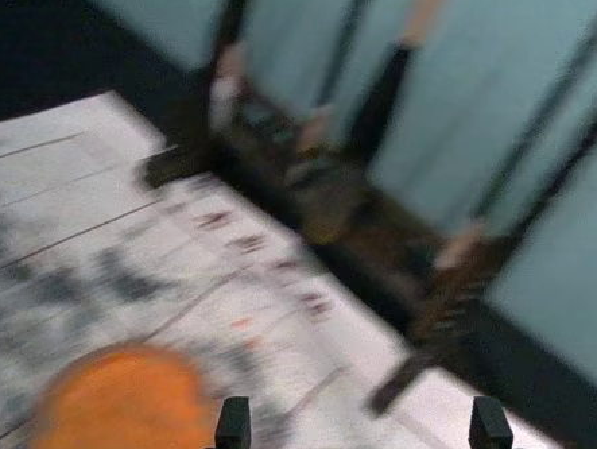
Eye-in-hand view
What's the depth to the spot at [435, 290]?
Answer:
About 0.314m
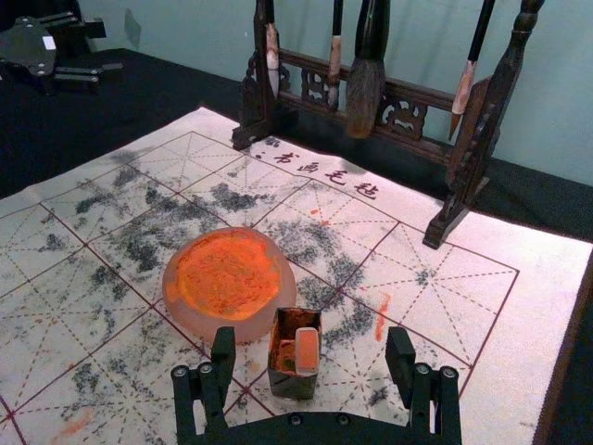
What's the depth to the spot at [353, 248]?
Answer:
About 0.292m
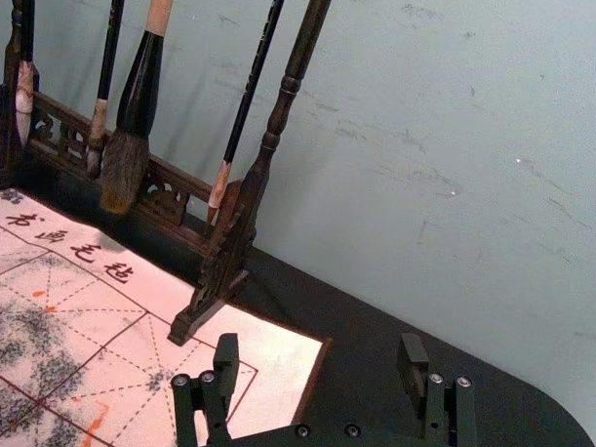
What's the depth to the spot at [131, 440]?
Answer:
About 0.210m
